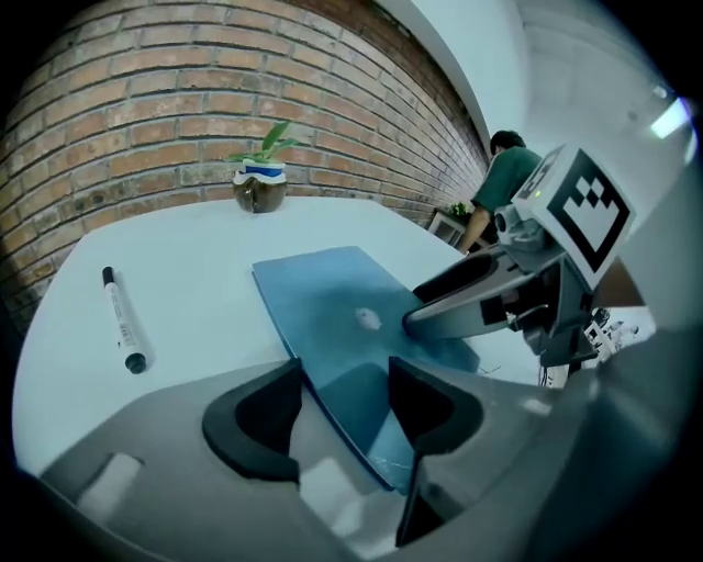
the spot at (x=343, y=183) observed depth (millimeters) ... 577
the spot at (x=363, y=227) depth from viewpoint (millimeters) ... 333
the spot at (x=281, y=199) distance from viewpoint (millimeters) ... 289
